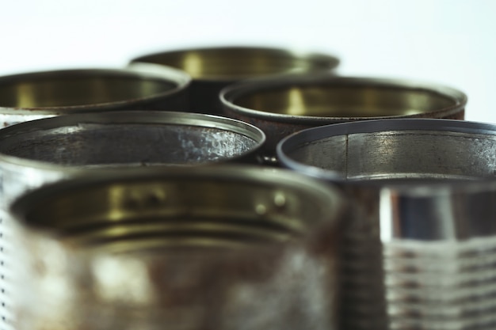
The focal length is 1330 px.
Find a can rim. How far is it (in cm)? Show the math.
Location: (333, 80)
Edges: (219, 96), (467, 96)
Size in the image = 467 - 219 = 248 px
Real size: about 7.4 cm
Depth = focal length * real size / size in the image = 1330 * 7.4 / 248 = 39.7 cm
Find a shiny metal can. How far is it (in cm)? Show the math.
Location: (334, 102)
Edges: (223, 104), (465, 97)
Size in the image = sqrt((465 - 223)^2 + (104 - 97)^2) = 242 px
Real size: about 7.5 cm
Depth = focal length * real size / size in the image = 1330 * 7.5 / 242 = 41.2 cm
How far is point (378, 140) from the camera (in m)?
0.34
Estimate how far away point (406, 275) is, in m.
0.29
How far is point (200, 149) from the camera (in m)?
0.35
